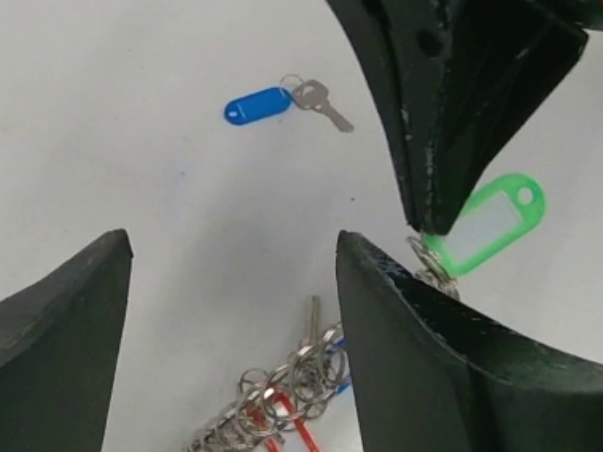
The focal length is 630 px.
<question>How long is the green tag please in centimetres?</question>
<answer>4.4</answer>
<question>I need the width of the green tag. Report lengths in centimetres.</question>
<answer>2.2</answer>
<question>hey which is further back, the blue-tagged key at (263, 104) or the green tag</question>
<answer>blue-tagged key</answer>
